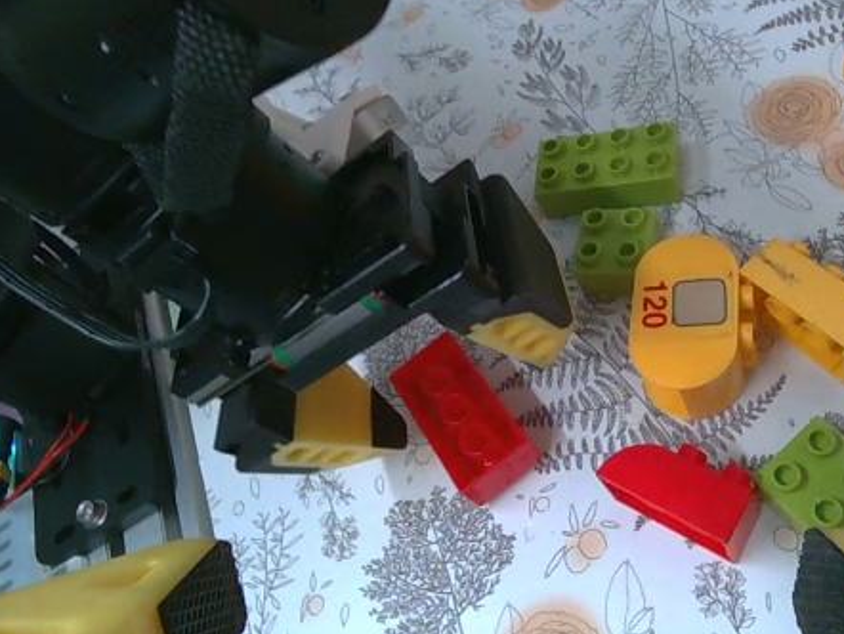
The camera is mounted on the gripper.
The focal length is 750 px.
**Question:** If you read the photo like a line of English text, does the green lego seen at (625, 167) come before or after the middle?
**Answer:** after

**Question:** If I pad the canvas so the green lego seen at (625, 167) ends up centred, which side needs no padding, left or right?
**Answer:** left

